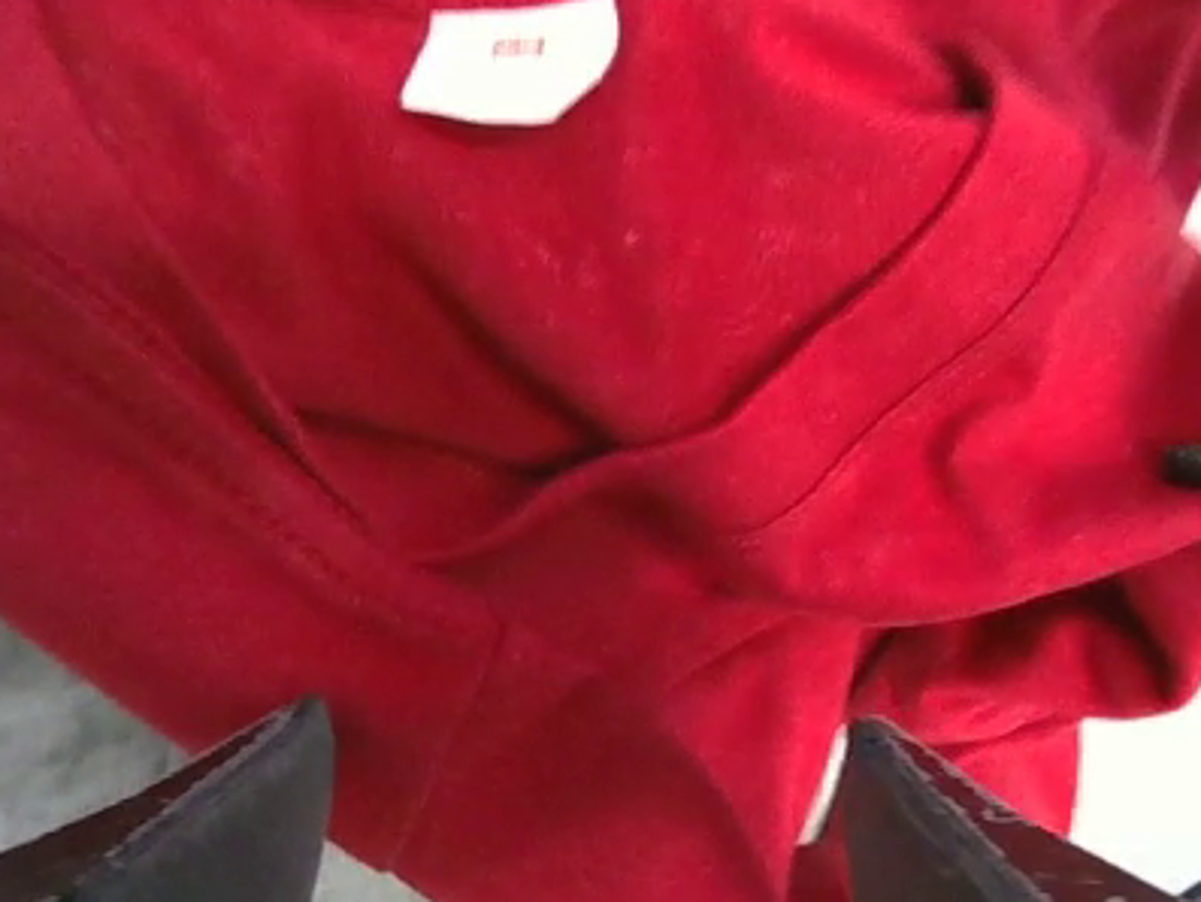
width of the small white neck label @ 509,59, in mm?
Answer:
I'd put it at 14 mm.
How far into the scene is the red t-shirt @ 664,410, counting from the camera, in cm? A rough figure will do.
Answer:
It's roughly 17 cm from the lens.
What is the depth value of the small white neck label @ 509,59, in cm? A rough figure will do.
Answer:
About 15 cm.
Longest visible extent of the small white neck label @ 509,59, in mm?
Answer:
Around 27 mm, longest side.
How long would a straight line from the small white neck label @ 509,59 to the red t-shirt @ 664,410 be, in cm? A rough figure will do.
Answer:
I get 5 cm.
